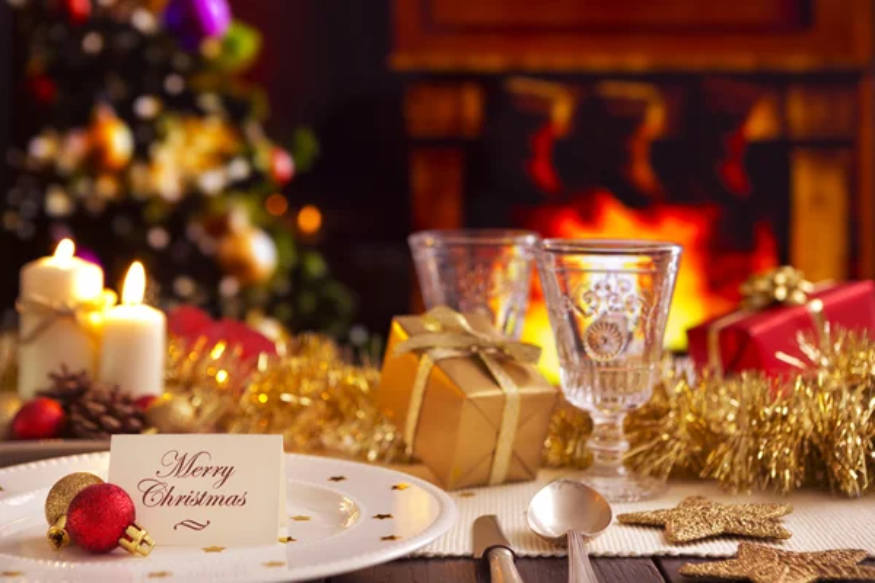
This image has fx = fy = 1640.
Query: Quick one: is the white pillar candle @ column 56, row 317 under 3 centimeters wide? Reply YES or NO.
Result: NO
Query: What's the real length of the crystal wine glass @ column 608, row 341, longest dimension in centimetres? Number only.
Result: 15.8
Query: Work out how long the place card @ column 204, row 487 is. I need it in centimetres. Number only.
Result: 9.4
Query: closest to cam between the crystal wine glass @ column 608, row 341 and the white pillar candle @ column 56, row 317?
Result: crystal wine glass
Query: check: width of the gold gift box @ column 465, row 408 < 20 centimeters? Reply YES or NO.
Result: YES
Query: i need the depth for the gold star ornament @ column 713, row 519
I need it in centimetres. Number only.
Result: 92.9
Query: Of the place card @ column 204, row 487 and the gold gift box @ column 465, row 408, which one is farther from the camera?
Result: gold gift box
